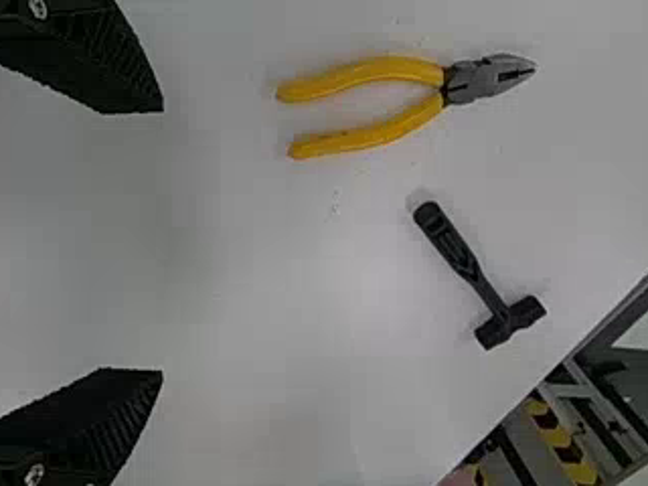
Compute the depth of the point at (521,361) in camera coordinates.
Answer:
51.9 centimeters, roughly.
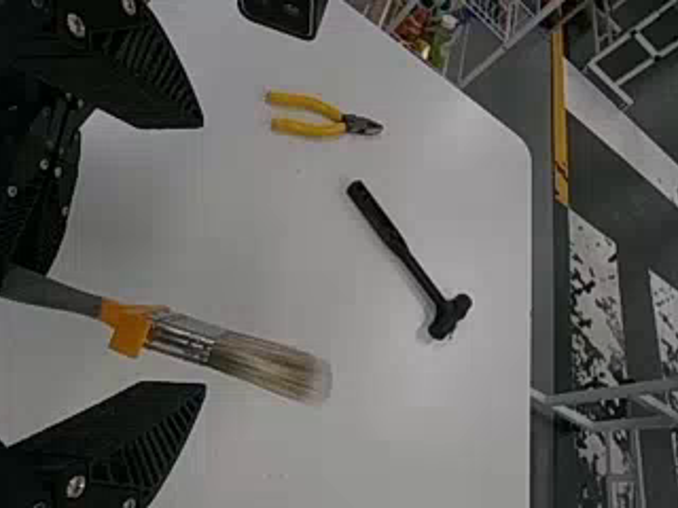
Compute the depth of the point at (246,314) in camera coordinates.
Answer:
42.5 centimeters, roughly.
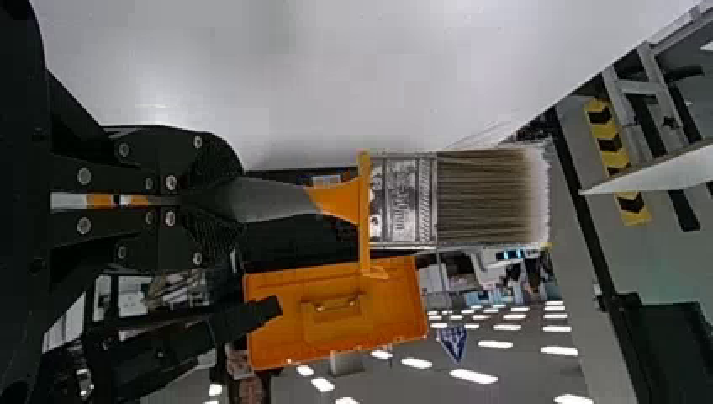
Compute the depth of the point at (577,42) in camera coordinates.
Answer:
38.9 centimeters, roughly.
